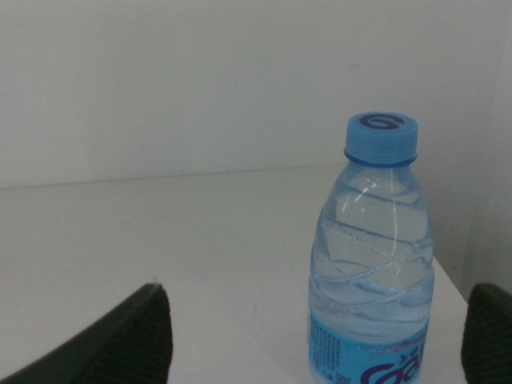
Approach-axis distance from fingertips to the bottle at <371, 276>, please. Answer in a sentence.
The axial distance from the jaws to the bottle at <371, 276> is 9 cm.
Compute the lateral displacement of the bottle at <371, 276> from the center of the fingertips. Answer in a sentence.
Centering the tool tip on the bottle at <371, 276> calls for a sideways translation of 3 cm to the right.
